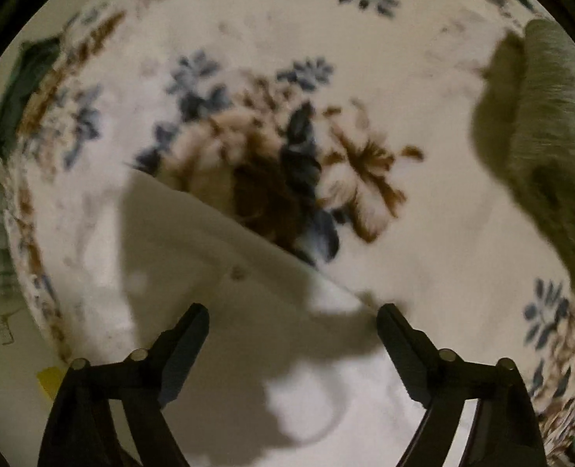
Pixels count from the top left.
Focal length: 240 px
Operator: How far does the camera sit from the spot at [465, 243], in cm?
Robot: Around 11.8 cm.
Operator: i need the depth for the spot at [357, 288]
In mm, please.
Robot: Roughly 128 mm from the viewpoint.
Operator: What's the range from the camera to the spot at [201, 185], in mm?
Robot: The camera is 138 mm from the spot at [201, 185].
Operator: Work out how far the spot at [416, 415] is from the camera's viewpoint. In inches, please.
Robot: Looks like 4.3 in.
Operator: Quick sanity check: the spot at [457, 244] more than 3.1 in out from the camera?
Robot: Yep.
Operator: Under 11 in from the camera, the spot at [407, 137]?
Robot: Yep.
